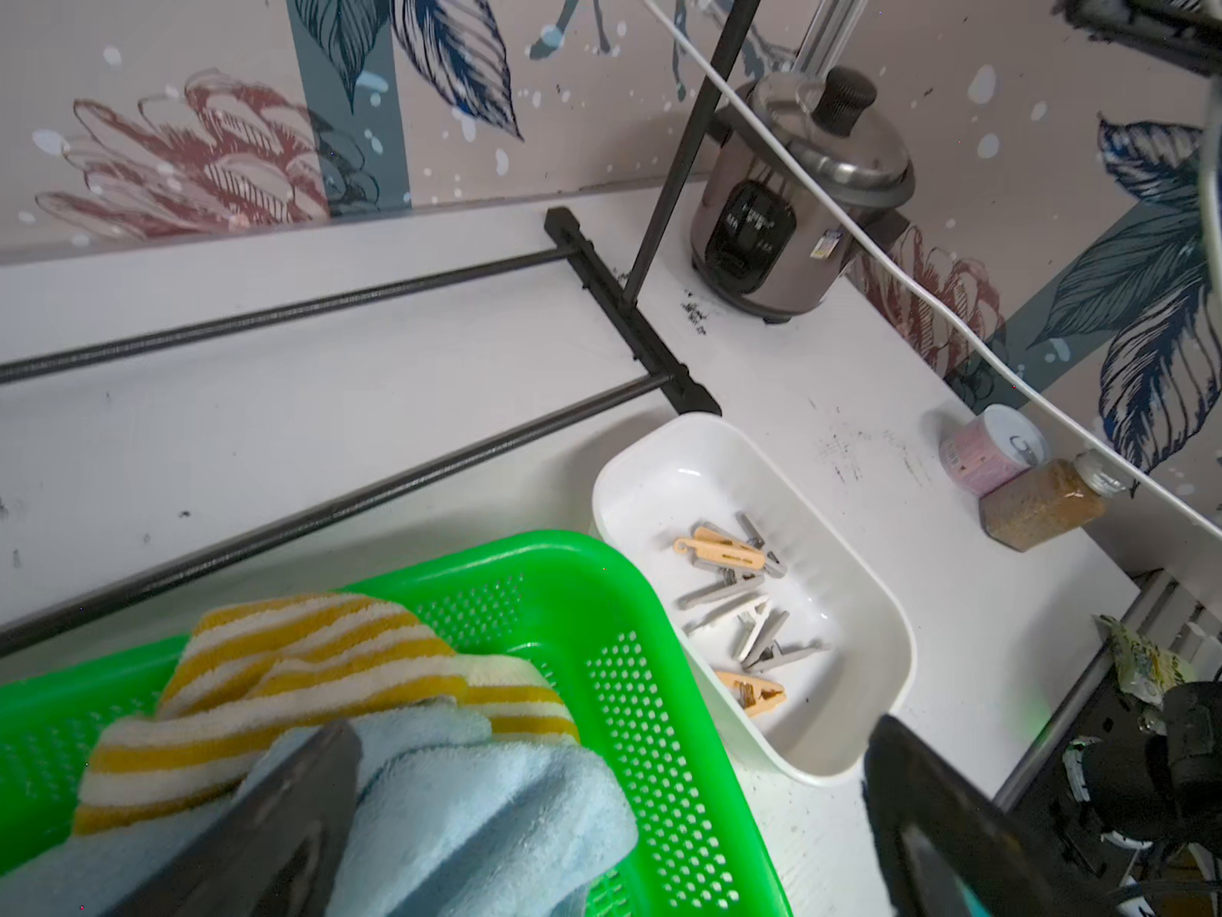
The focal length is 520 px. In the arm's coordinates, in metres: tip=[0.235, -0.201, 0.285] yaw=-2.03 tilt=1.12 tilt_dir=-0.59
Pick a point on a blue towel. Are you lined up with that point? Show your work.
Blue towel: at (473, 811)
Going straight down, the gripper lands at: (513, 800)
Offset right in the image ≈ -0.016 m
Offset up in the image ≈ -0.004 m
Image right, in the arm's axes = (cos(yaw), sin(yaw)) = (cos(-2.03), sin(-2.03)) = (-0.443, -0.896)
Image up, in the arm's axes = (-sin(yaw), cos(yaw)) = (0.896, -0.443)
Move = offset right × image right + offset up × image up = -0.016 × (-0.443, -0.896) + (-0.004) × (0.896, -0.443) = (0.004, 0.016) m
Goal = tip + move = (0.235, -0.201) + (0.004, 0.016) = (0.239, -0.185) m
Distance to move = √(0.004² + 0.016²) = 0.016 m
Lined up (within 0.02 m)? 0.016 < 0.02, so yes
